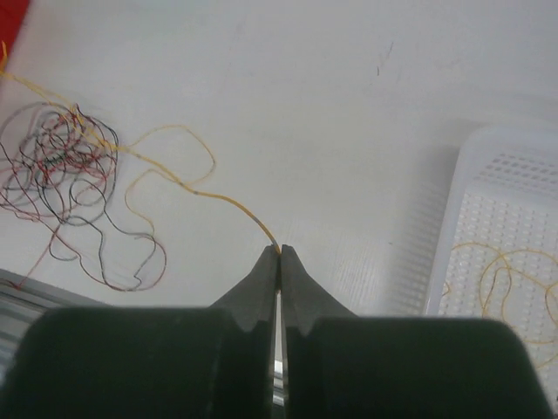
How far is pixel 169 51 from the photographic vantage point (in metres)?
0.517

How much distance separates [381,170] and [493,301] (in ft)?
0.693

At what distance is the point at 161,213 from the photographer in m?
0.475

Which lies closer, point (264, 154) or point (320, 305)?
point (320, 305)

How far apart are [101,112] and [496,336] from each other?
58.5cm

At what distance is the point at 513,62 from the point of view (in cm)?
46.2

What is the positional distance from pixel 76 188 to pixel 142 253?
145 millimetres

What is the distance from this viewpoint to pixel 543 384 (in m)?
0.391

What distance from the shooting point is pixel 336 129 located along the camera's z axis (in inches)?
18.51

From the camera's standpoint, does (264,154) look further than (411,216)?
Yes

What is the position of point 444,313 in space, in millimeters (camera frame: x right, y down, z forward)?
(201, 122, 413)

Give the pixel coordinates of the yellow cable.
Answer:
(239, 205)

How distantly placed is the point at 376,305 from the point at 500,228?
0.600ft

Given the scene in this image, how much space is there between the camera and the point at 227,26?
515 millimetres

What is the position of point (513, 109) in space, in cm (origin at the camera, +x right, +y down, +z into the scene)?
(31.3, -14.0, 45.1)

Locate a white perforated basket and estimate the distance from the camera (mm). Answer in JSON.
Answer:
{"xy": [506, 200], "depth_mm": 427}

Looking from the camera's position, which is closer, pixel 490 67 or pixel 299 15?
pixel 490 67

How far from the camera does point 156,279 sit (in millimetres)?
460

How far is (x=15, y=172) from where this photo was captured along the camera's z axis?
507 millimetres
